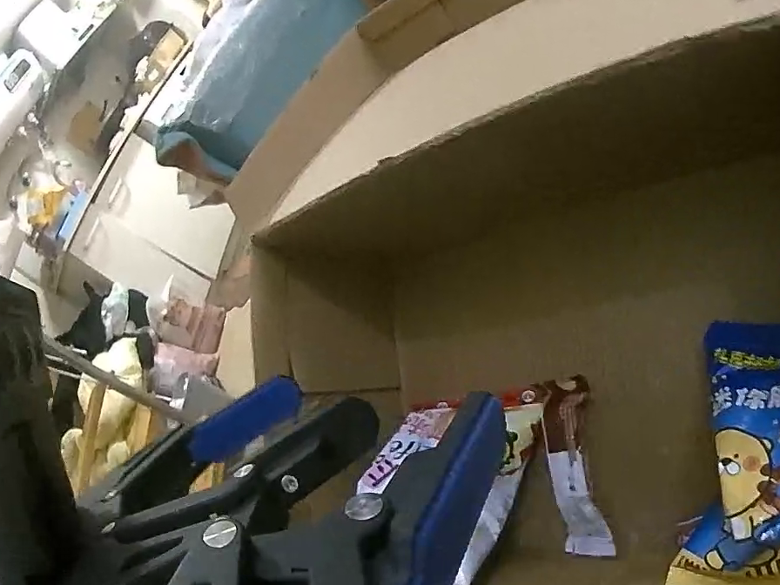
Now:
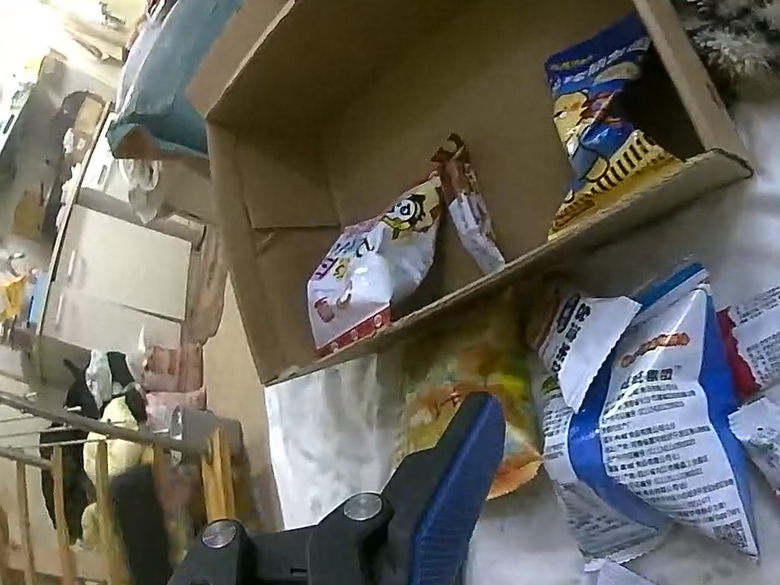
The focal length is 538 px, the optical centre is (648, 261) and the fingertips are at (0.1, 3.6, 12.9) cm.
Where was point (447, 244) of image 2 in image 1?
[530, 484]
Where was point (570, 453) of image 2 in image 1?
out of view
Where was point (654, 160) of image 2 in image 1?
out of view
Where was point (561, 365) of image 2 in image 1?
out of view
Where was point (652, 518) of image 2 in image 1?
out of view
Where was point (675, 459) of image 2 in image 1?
out of view
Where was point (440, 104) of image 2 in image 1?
[560, 312]
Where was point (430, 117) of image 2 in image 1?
[542, 323]
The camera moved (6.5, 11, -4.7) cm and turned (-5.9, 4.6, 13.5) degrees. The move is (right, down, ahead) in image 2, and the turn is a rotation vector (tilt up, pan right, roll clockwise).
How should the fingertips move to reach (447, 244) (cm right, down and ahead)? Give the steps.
Match in image 1: (530, 484)
Lens distortion: too large to triangulate
Depth by eye ≈ 30.4 cm
Right of the camera ≈ -12.0 cm
Down from the camera ≈ -1.1 cm
From the fingertips = (right, down, depth) − fingertips = (-12.0, -1.1, 30.4) − (0.1, 3.6, 12.9) = (-12.1, -4.7, 17.5) cm
Between the fingers? no
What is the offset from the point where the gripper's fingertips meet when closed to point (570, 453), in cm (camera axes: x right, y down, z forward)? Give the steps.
Match in image 1: out of view, so can't triangulate
Depth by eye ≈ 18.5 cm
Right of the camera ≈ -2.8 cm
Down from the camera ≈ 7.0 cm
From the fingertips = (right, down, depth) − fingertips = (-2.8, 7.0, 18.5) − (0.1, 3.6, 12.9) = (-2.9, 3.4, 5.6) cm
Between the fingers? no
